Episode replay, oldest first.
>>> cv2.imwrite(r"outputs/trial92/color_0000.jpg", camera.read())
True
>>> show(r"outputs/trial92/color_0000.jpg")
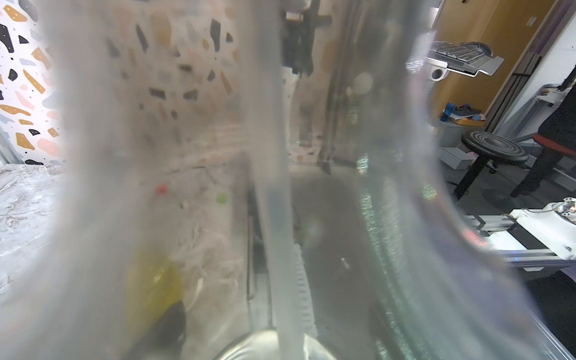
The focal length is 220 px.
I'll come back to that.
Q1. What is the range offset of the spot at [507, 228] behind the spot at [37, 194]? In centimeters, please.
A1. 12.9 cm

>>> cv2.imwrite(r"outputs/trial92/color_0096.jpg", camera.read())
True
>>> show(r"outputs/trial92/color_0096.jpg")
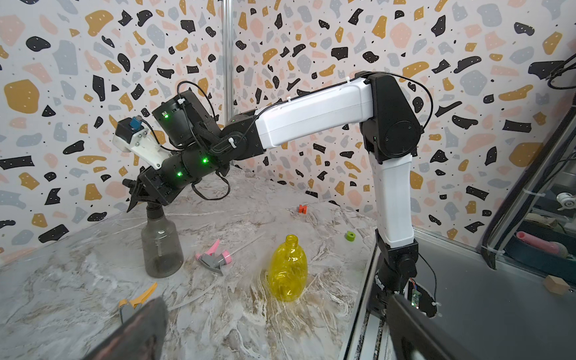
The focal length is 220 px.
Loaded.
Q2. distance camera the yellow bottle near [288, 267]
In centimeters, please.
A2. 46.4 cm

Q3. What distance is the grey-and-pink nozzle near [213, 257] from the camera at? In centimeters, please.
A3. 54.8 cm

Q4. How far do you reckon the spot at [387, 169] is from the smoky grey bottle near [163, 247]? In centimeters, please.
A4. 47.7 cm

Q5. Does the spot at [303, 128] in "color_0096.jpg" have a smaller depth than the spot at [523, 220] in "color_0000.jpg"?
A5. yes

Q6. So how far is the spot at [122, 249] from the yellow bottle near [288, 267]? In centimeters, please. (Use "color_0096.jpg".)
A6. 43.0 cm

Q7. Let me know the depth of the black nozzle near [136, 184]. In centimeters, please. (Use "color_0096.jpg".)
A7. 40.0 cm

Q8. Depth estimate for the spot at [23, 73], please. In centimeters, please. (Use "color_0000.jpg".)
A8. 54.4 cm

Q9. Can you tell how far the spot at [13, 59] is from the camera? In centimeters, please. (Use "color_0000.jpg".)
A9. 52.6 cm

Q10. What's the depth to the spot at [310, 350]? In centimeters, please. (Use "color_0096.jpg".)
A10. 41.1 cm

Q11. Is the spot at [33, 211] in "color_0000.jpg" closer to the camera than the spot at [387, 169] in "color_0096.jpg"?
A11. no

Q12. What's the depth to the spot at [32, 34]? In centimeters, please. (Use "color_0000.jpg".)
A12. 51.1 cm

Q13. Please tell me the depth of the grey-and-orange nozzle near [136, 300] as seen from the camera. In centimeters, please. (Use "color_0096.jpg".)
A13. 42.9 cm

